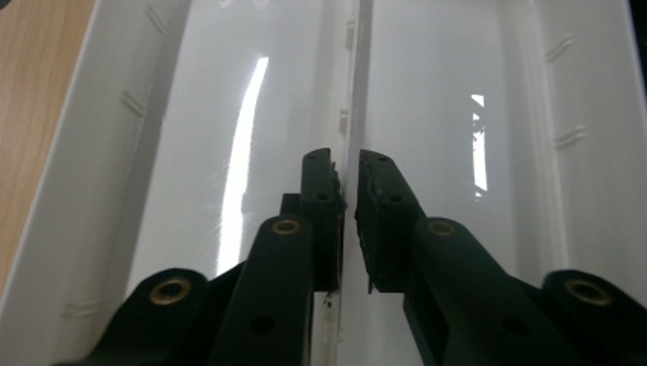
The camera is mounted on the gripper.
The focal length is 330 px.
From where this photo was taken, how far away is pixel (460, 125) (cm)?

approximately 19.3 cm

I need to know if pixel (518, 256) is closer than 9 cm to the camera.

no

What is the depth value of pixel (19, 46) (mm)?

approximately 262 mm

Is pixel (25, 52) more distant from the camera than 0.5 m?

no

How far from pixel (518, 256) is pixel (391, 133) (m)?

approximately 0.096 m

